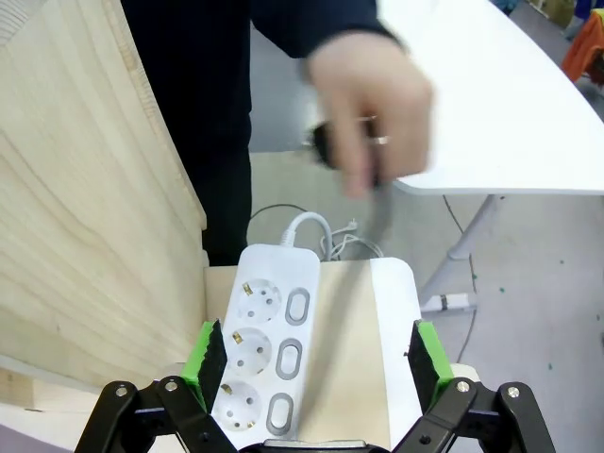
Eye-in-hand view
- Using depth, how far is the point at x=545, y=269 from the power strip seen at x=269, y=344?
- About 157.9 centimeters, straight-line.
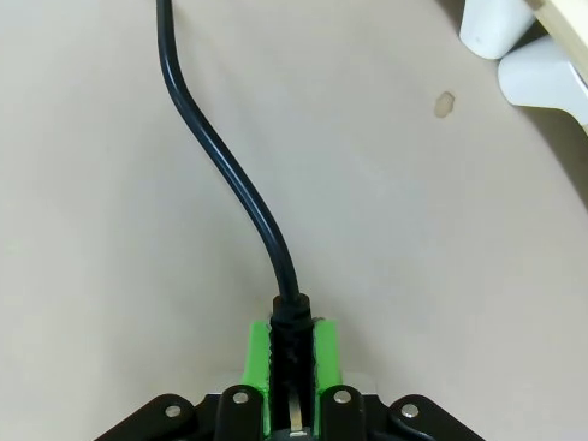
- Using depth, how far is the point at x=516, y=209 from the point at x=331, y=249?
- About 10.4 centimeters, straight-line.
